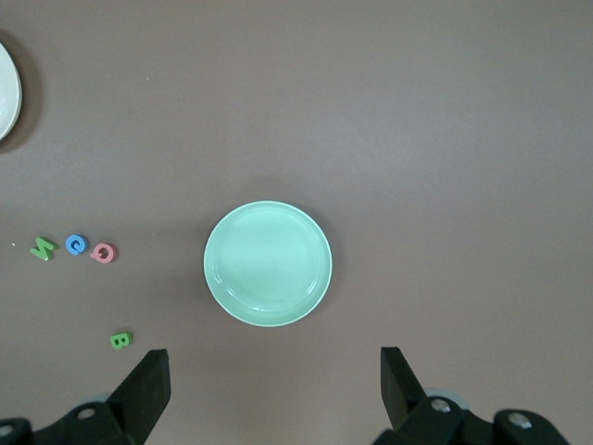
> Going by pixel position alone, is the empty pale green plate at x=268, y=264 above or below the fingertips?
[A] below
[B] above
B
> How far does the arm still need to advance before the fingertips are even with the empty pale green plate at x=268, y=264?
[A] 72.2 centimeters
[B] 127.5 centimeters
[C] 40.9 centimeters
C
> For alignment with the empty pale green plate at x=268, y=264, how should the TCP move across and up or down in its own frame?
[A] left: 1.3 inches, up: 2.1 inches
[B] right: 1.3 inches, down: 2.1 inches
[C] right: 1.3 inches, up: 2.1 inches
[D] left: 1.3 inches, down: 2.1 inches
D
